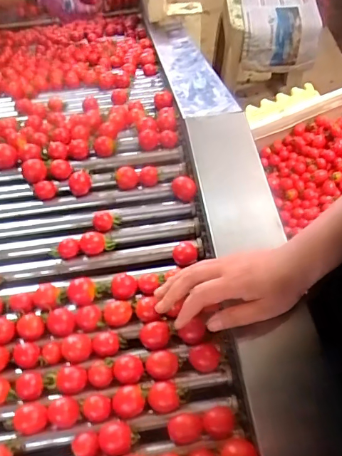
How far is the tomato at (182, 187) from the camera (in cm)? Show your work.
Edge pixels: (183, 175), (183, 202)
Physical size ≈ 3.5 cm
Apparent size = 202 − 175 = 27 px
Focal length ≈ 430 px
Distance from the camera = focal length × physical size / apparent size = 430 × 3.5 / 27 = 55.7 cm
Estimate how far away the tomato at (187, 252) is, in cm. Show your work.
Edge pixels: (172, 254), (198, 254)
Physical size ≈ 3.1 cm
Apparent size = 198 − 172 = 26 px
Distance from the camera = focal length × physical size / apparent size = 430 × 3.1 / 26 = 51.3 cm
